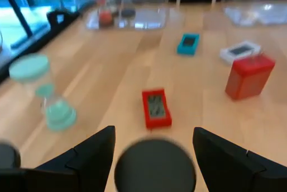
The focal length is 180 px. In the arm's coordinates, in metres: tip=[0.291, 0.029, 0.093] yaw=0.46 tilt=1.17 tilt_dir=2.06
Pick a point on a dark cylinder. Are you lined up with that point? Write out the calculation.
Dark cylinder: at (155, 173)
Where the gripper would land if lowered vertically: (153, 134)
Error right in the image ≈ -0.001 m
Error up in the image ≈ -0.024 m
Image right, in the arm's axes = (cos(yaw), sin(yaw)) = (cos(0.46), sin(0.46)) = (0.896, 0.444)
Image up, in the arm's axes = (-sin(yaw), cos(yaw)) = (-0.444, 0.896)
Move = error right × image right + error up × image up = -0.001 × (0.896, 0.444) + (-0.024) × (-0.444, 0.896) = (0.010, -0.022) m
New position = tip + move = (0.291, 0.029) + (0.010, -0.022) = (0.301, 0.007) m
Length of the move = √(0.010² + (-0.022)²) = 0.024 m
Lined up (within 0.02 m)? 0.024 ≥ 0.02, so no
